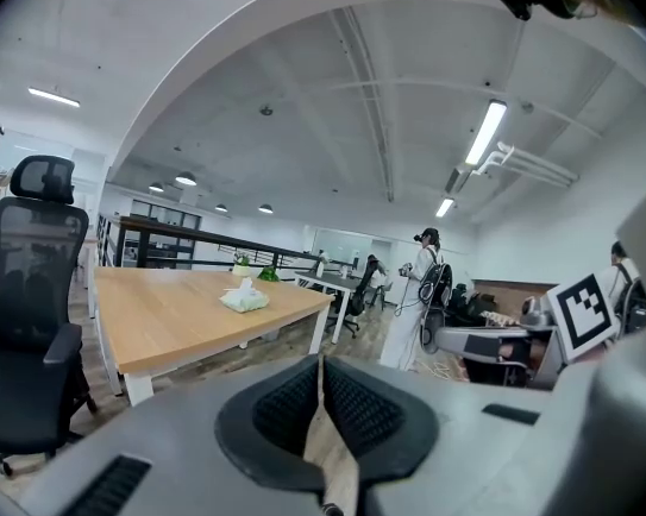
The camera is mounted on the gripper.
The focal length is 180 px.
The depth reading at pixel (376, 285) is 4.68 m.
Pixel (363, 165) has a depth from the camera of 4.21 m.
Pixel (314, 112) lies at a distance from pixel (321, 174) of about 2.28 m.
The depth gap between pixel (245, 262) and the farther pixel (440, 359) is 0.99 m.
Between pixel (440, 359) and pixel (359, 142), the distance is 4.23 m.
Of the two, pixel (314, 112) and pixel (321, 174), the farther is pixel (321, 174).
